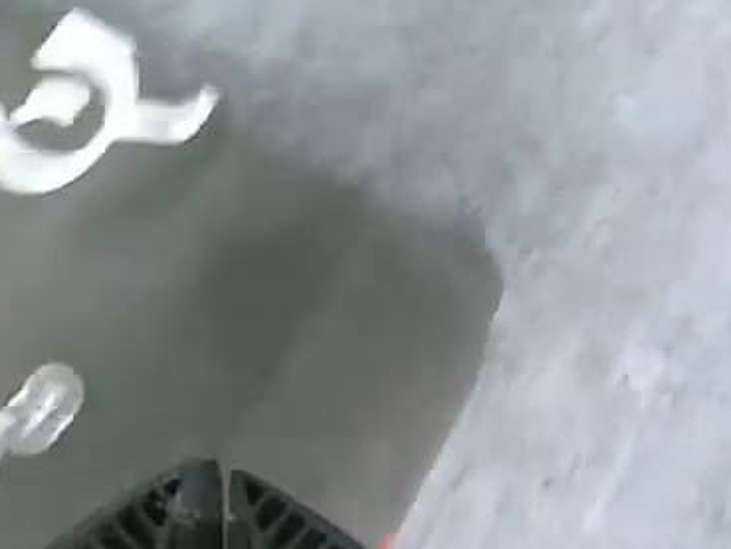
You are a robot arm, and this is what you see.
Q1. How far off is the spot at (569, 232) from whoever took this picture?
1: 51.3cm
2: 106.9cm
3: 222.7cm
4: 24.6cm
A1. 4: 24.6cm

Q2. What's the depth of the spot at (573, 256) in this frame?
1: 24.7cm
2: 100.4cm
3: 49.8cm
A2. 1: 24.7cm

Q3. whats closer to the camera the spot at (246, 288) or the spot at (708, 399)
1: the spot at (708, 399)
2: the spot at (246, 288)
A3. 2: the spot at (246, 288)

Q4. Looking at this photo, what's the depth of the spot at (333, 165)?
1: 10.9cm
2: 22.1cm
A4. 2: 22.1cm

